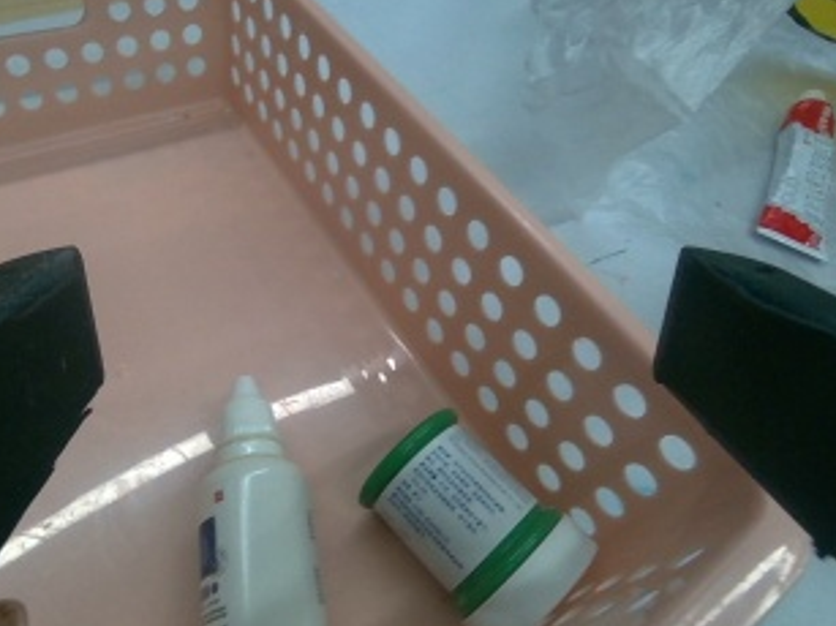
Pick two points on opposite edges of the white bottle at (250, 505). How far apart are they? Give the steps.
True size: about 2.8 cm
Edges: (201, 507), (307, 504)
Apparent size = sqrt((307 - 201)^2 + (507 - 504)^2) = 106 px
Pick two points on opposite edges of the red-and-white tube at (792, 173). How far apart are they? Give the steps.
True size: about 2.8 cm
Edges: (772, 172), (829, 176)
Apparent size = sqrt((829 - 772)^2 + (176 - 172)^2) = 57 px
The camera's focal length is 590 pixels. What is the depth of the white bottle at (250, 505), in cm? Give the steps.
Depth = focal length * true size / apparent size = 590 * 2.8 / 106 = 15.6 cm
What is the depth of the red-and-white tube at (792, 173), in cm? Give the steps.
Depth = focal length * true size / apparent size = 590 * 2.8 / 57 = 29.0 cm
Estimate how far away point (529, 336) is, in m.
0.17
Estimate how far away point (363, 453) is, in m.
0.20
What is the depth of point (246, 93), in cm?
27.5
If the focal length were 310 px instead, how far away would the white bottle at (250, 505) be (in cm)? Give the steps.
Depth = focal length * true size / apparent size = 310 * 2.8 / 106 = 8.2 cm
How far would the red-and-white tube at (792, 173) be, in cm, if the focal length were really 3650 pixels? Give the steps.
Depth = focal length * true size / apparent size = 3650 * 2.8 / 57 = 179.3 cm
